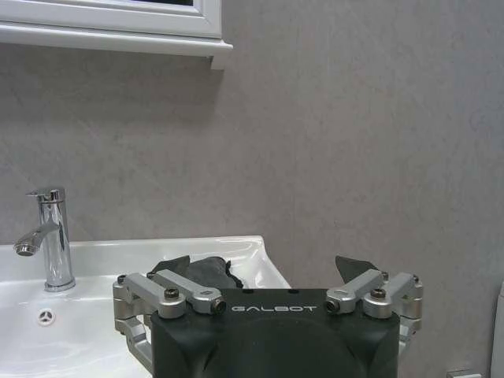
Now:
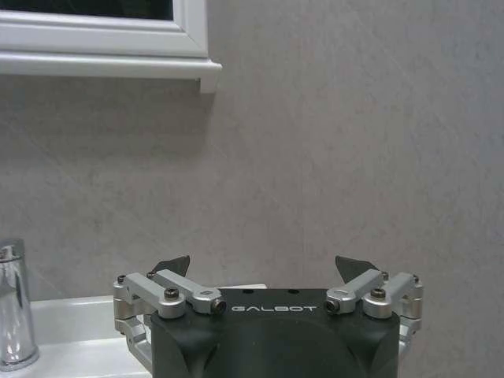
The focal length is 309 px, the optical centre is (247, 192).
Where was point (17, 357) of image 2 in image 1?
[59, 282]
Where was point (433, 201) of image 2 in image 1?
[407, 171]
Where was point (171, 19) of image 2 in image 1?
[191, 4]
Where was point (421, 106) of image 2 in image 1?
[402, 89]
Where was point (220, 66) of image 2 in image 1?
[231, 46]
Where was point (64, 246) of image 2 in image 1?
[92, 197]
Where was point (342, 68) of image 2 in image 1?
[334, 52]
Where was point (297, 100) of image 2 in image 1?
[294, 79]
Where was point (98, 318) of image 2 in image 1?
[122, 257]
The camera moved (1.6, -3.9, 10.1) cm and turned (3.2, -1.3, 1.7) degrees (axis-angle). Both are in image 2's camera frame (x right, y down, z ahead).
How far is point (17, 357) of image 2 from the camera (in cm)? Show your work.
Same point in image 1: (59, 282)
Lens distortion: small
Without the rotation = (59, 282) rotated by (-3.2, 1.3, -1.7) degrees = (68, 305)
Shift in y = 305 - 357 = -52 px
Pixels from centre = 305 - 192 = 113 px
Depth = (focal length * move down - pixels from centre * move ahead) / shift = (309 * (-3.9) - 113 * 10.1) / (-52) = (-1205.1 - 1141.3) / (-52) = -2346.4 / (-52) = 45.1 cm
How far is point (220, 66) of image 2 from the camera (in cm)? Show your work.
Same point in image 1: (231, 46)
Lens distortion: small
Without the rotation = (231, 46) rotated by (-3.2, 1.3, -1.7) degrees = (234, 67)
Shift in x = 234 - 220 = 14 px
Pixels from centre = 234 - 247 = -13 px
Depth = (focal length * move right - pixels from centre * move ahead) / shift = (309 * 1.6 - (-13) * 10.1) / 14 = (494.4 - (-131.3)) / 14 = 625.7 / 14 = 44.7 cm
